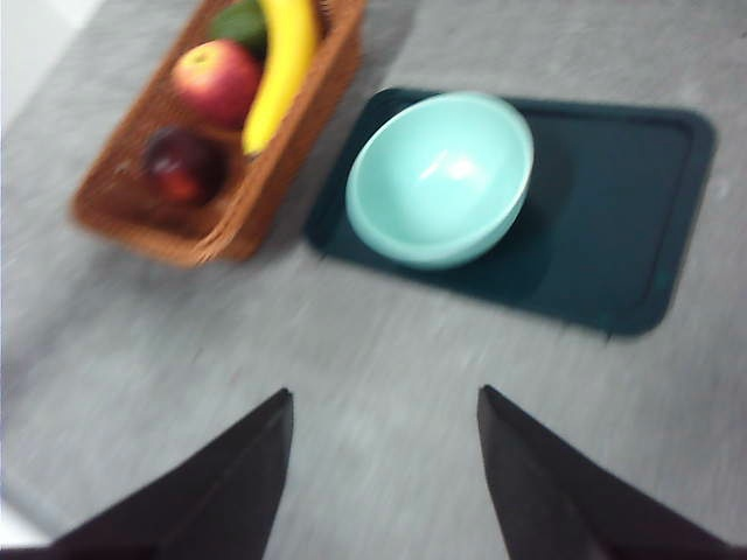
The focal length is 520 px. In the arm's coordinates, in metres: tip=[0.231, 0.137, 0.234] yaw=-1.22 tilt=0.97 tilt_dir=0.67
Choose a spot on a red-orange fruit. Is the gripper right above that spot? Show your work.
Red-orange fruit: at (216, 79)
Going straight down, the gripper lands at: (538, 511)
Error right in the image ≈ -0.205 m
Error up in the image ≈ 0.331 m
Image right, in the arm's axes = (cos(yaw), sin(yaw)) = (cos(-1.22), sin(-1.22)) = (0.344, -0.939)
Image up, in the arm's axes = (-sin(yaw), cos(yaw)) = (0.939, 0.344)
Move = error right × image right + error up × image up = -0.205 × (0.344, -0.939) + 0.331 × (0.939, 0.344) = (0.240, 0.306) m
Target = tip + move = (0.231, 0.137) + (0.240, 0.306) = (0.471, 0.443) m
Distance to move = √(0.240² + 0.306²) = 0.389 m
Lined up (within 0.02 m)? 0.389 ≥ 0.02, so no
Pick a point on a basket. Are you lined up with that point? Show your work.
Basket: at (228, 228)
Going straight down, the gripper lands at: (538, 511)
Error right in the image ≈ -0.182 m
Error up in the image ≈ 0.186 m
Image right, in the arm's axes = (cos(yaw), sin(yaw)) = (cos(-1.22), sin(-1.22)) = (0.344, -0.939)
Image up, in the arm's axes = (-sin(yaw), cos(yaw)) = (0.939, 0.344)
Move = error right × image right + error up × image up = -0.182 × (0.344, -0.939) + 0.186 × (0.939, 0.344) = (0.112, 0.235) m
Target = tip + move = (0.231, 0.137) + (0.112, 0.235) = (0.343, 0.372) m
Distance to move = √(0.112² + 0.235²) = 0.260 m
Lined up (within 0.02 m)? 0.260 ≥ 0.02, so no
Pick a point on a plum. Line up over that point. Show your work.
Plum: at (181, 167)
Going straight down, the gripper lands at: (538, 511)
Error right in the image ≈ -0.242 m
Error up in the image ≈ 0.262 m
Image right, in the arm's axes = (cos(yaw), sin(yaw)) = (cos(-1.22), sin(-1.22)) = (0.344, -0.939)
Image up, in the arm's axes = (-sin(yaw), cos(yaw)) = (0.939, 0.344)
Move = error right × image right + error up × image up = -0.242 × (0.344, -0.939) + 0.262 × (0.939, 0.344) = (0.163, 0.317) m
Target = tip + move = (0.231, 0.137) + (0.163, 0.317) = (0.394, 0.454) m
Distance to move = √(0.163² + 0.317²) = 0.356 m
Lined up to begin with (within 0.02 m)? 0.356 ≥ 0.02, so no
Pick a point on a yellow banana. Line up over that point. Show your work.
Yellow banana: at (283, 60)
Going straight down, the gripper lands at: (538, 511)
Error right in the image ≈ -0.146 m
Error up in the image ≈ 0.338 m
Image right, in the arm's axes = (cos(yaw), sin(yaw)) = (cos(-1.22), sin(-1.22)) = (0.344, -0.939)
Image up, in the arm's axes = (-sin(yaw), cos(yaw)) = (0.939, 0.344)
Move = error right × image right + error up × image up = -0.146 × (0.344, -0.939) + 0.338 × (0.939, 0.344) = (0.267, 0.253) m
Target = tip + move = (0.231, 0.137) + (0.267, 0.253) = (0.498, 0.390) m
Distance to move = √(0.267² + 0.253²) = 0.368 m
Lined up to begin with (within 0.02 m)? 0.368 ≥ 0.02, so no
